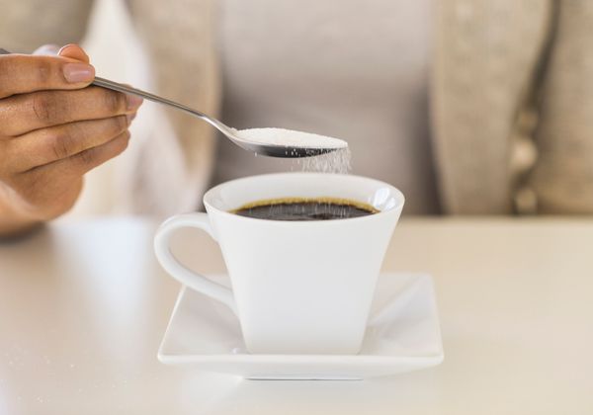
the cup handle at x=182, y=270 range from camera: 49.7 cm
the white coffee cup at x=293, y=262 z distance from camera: 45.5 cm
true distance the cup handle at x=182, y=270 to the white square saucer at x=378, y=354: 9.4 cm
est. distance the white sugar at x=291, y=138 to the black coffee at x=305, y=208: 3.1 cm
